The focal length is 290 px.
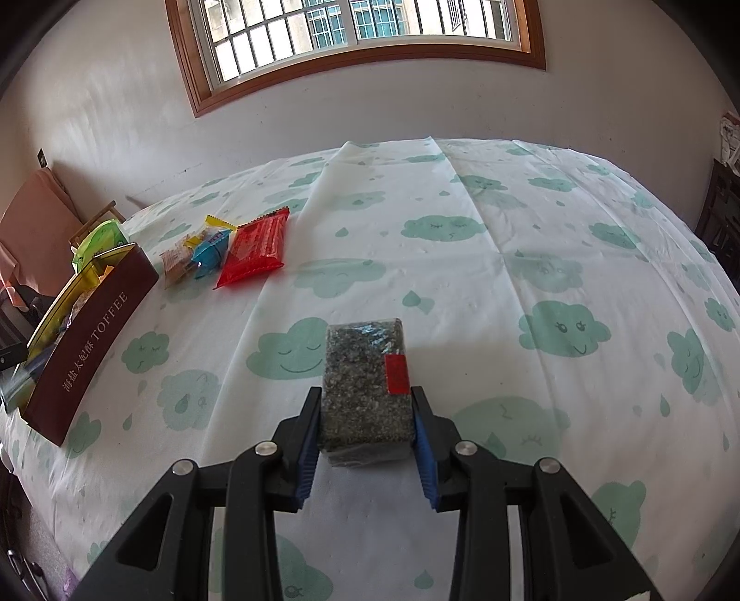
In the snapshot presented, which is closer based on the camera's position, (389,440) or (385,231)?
(389,440)

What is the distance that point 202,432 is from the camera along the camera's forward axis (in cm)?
13.2

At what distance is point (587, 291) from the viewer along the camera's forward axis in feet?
0.504

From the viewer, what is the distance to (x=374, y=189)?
0.301m

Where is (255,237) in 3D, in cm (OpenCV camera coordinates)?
(-10.0, -7.5, 24.1)

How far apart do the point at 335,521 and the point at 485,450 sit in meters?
0.068

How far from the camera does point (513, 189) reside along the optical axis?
26.7 cm

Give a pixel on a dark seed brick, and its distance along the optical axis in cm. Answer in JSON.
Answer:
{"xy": [366, 379], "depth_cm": 11.4}

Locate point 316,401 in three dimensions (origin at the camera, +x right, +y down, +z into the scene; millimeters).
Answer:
(-19, 33, 110)

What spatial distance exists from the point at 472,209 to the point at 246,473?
265 mm

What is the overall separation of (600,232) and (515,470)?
0.257m

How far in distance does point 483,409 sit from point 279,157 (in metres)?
1.304

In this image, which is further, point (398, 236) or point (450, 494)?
point (398, 236)

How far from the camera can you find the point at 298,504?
0.067 m

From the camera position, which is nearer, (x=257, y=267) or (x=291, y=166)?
(x=257, y=267)

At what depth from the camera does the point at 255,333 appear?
176 millimetres

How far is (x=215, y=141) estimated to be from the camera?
101.8 cm

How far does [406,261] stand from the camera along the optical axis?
0.658 ft
